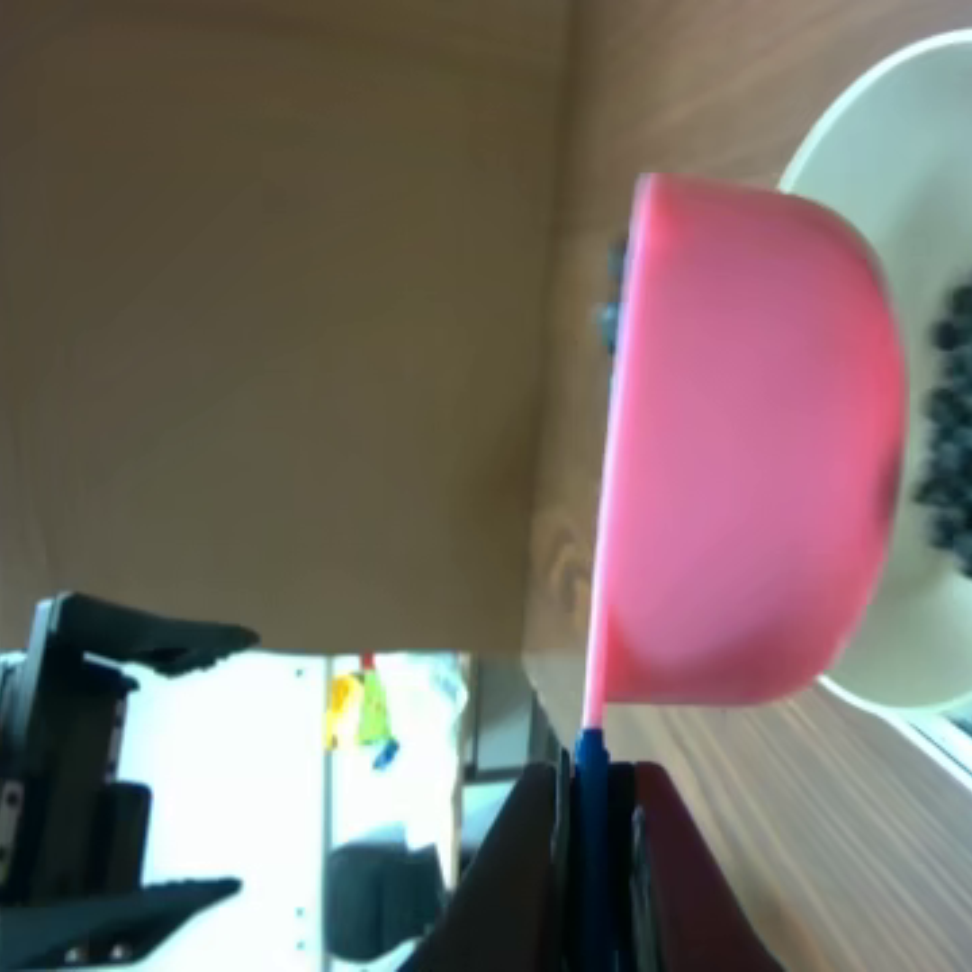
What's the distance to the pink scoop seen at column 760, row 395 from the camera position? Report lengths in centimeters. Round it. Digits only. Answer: 9
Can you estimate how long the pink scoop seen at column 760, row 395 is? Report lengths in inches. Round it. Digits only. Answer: 2
